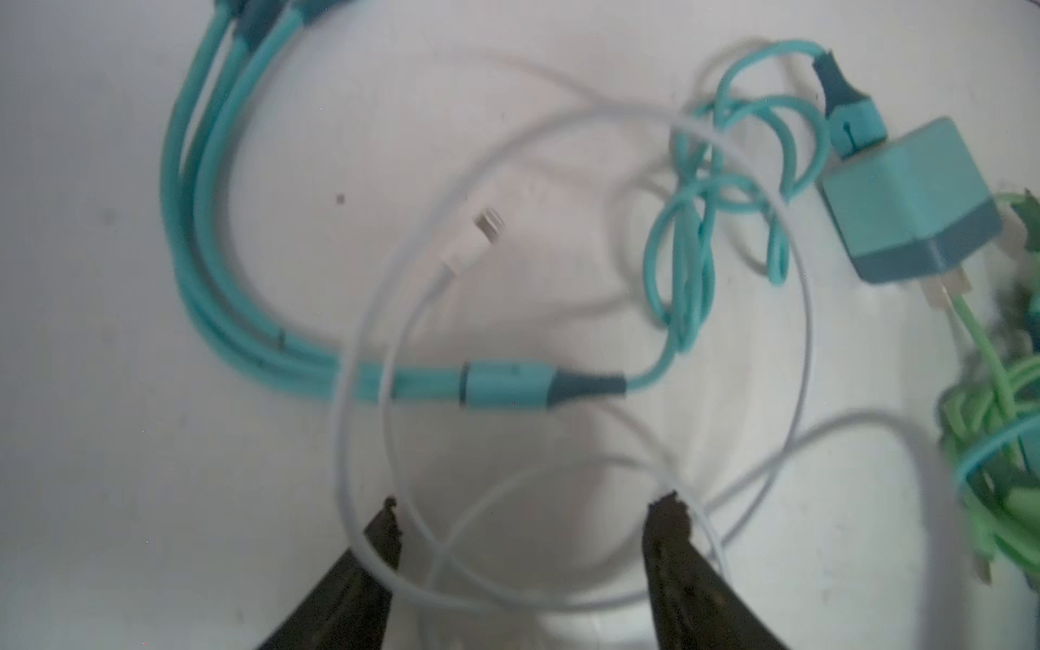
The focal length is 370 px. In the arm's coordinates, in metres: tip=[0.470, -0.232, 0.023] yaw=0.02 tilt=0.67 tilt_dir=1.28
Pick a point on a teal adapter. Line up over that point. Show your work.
Teal adapter: pixel (911, 202)
Where the gripper would land: (505, 513)
Gap right in the image ≈ 0.136 m
Gap up in the image ≈ 0.090 m
Image right, in the arm's axes = (cos(yaw), sin(yaw)) = (cos(0.02), sin(0.02)) = (1.000, 0.020)
Image up, in the arm's axes = (-sin(yaw), cos(yaw)) = (-0.020, 1.000)
Move = gap right × image right + gap up × image up = 0.136 × (1.000, 0.020) + 0.090 × (-0.020, 1.000) = (0.134, 0.093) m
New position = tip + move = (0.470, -0.232) + (0.134, 0.093) = (0.604, -0.139) m
Length of the move = √(0.134² + 0.093²) = 0.163 m
Lined up to begin with (within 0.02 m)? 0.163 ≥ 0.02, so no
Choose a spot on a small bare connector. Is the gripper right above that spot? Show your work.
Small bare connector: pixel (488, 223)
Where the gripper would land: (505, 513)
Gap right in the image ≈ -0.006 m
Gap up in the image ≈ 0.080 m
Image right, in the arm's axes = (cos(yaw), sin(yaw)) = (cos(0.02), sin(0.02)) = (1.000, 0.020)
Image up, in the arm's axes = (-sin(yaw), cos(yaw)) = (-0.020, 1.000)
Move = gap right × image right + gap up × image up = -0.006 × (1.000, 0.020) + 0.080 × (-0.020, 1.000) = (-0.008, 0.080) m
New position = tip + move = (0.470, -0.232) + (-0.008, 0.080) = (0.462, -0.152) m
Length of the move = √((-0.008)² + 0.080²) = 0.080 m
Lined up (within 0.02 m)? 0.080 ≥ 0.02, so no
